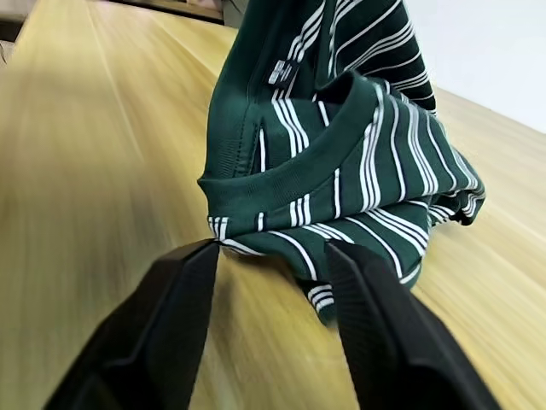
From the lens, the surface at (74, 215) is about 136 millimeters away.
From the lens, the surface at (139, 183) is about 167 millimeters away.
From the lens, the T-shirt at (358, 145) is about 126 millimeters away.
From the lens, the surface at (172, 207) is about 157 millimeters away.
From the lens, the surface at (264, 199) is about 116 millimeters away.
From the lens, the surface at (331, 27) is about 124 millimeters away.
